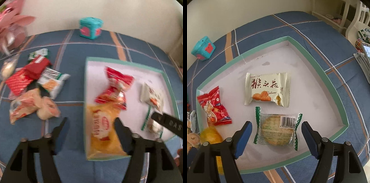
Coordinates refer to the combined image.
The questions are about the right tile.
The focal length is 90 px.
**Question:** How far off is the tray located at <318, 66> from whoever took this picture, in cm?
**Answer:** Around 14.6 cm.

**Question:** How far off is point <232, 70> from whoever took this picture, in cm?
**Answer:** Around 19.5 cm.

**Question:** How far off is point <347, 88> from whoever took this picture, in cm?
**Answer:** Around 15.1 cm.

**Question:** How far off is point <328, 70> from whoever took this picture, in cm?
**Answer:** Around 17.0 cm.

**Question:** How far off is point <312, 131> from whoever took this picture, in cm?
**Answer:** Around 8.2 cm.

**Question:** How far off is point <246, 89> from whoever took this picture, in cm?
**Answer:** Around 16.0 cm.

